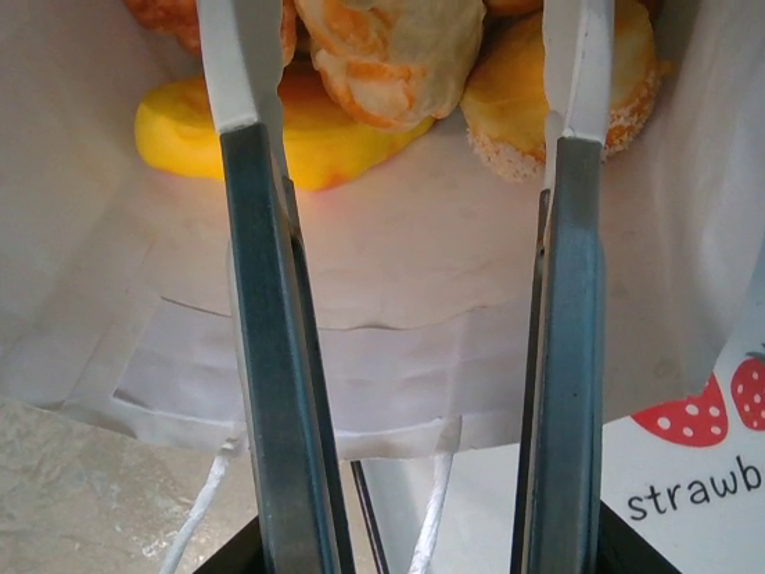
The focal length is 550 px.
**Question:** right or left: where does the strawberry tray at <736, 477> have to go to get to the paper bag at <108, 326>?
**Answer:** left

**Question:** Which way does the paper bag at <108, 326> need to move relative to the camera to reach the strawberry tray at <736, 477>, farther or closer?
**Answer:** farther

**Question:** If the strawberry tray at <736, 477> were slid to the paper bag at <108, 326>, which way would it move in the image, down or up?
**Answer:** up

